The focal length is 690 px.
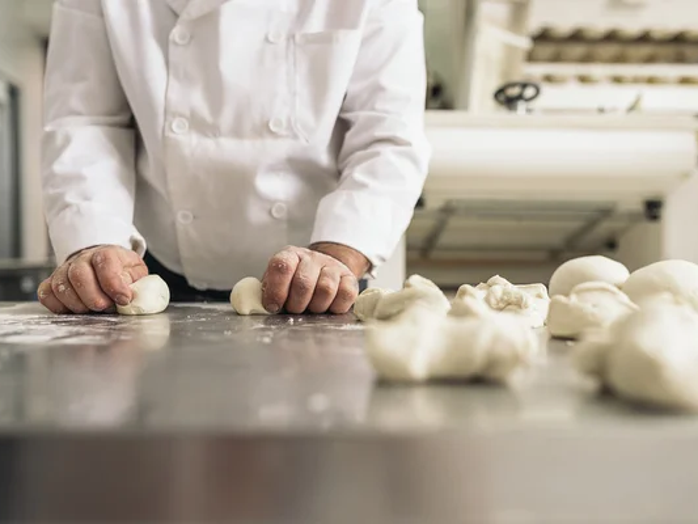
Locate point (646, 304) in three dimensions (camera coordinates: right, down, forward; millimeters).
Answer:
(154, 22, 355)

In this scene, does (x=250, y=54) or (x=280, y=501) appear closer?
(x=280, y=501)

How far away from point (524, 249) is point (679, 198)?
1.29 ft

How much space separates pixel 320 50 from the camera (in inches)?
37.7

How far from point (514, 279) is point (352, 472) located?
1690mm

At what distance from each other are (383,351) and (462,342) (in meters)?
0.04

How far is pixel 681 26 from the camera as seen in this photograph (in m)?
2.20

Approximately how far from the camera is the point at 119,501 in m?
0.23

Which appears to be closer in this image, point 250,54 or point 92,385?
point 92,385

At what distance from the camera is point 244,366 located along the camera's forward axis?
37cm

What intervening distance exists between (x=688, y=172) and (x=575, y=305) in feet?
4.18

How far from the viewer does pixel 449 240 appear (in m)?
1.76

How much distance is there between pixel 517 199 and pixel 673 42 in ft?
3.91

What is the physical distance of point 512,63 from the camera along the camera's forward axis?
217cm

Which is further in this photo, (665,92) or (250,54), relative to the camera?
(665,92)

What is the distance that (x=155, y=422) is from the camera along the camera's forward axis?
10.0 inches

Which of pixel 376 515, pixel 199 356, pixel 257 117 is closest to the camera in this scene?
pixel 376 515

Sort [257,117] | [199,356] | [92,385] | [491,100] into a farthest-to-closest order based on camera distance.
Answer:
[491,100]
[257,117]
[199,356]
[92,385]

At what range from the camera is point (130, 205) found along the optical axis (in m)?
0.98

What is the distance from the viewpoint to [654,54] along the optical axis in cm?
233

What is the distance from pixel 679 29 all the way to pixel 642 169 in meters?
0.94

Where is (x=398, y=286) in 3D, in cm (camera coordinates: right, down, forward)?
(11, 5, 154)

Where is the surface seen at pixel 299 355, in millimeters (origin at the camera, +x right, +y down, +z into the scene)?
(-30, 56, 413)
